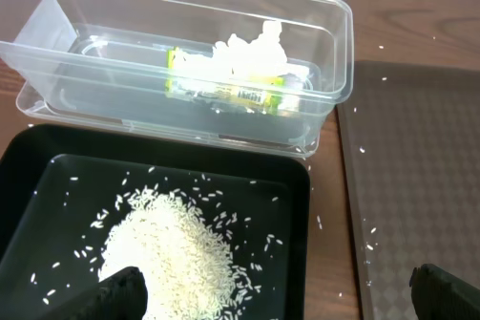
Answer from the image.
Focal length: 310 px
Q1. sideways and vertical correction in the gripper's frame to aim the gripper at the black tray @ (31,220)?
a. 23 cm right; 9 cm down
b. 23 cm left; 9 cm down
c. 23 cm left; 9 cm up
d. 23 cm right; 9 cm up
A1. b

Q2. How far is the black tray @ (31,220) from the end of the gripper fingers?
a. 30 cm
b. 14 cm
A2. a

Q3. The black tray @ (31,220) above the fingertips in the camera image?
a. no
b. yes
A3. b

